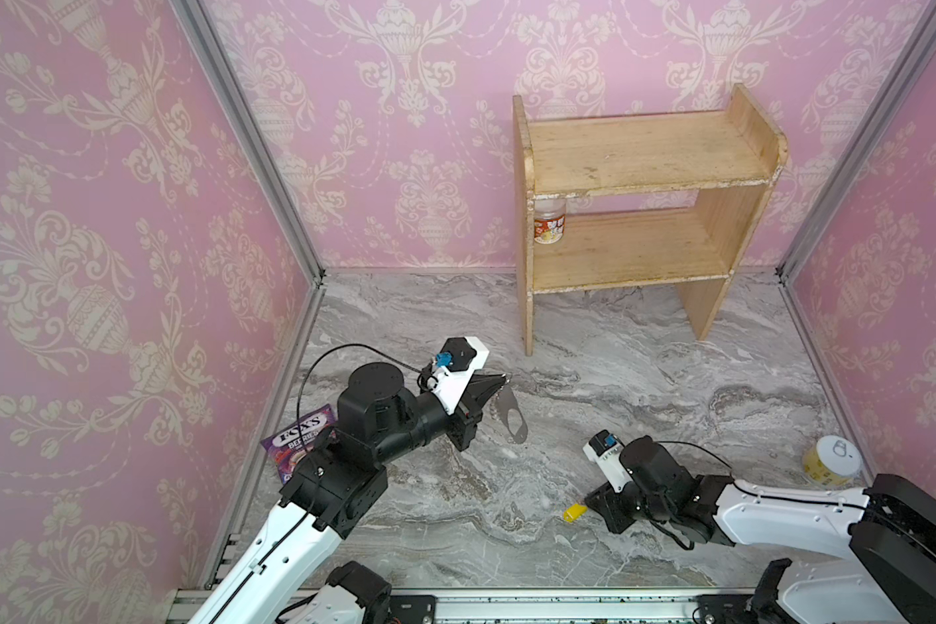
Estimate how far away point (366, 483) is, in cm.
51.1
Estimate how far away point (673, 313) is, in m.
1.16
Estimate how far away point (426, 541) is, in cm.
82.8
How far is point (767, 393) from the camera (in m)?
1.01
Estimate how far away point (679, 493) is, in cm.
67.9
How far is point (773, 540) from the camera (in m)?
0.57
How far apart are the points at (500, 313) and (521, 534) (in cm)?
49.8
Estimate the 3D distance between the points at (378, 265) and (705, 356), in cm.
82.8
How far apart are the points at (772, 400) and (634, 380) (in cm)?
27.7
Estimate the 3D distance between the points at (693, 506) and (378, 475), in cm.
40.2
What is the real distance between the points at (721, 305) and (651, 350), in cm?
17.3
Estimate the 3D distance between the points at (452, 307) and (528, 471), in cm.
44.2
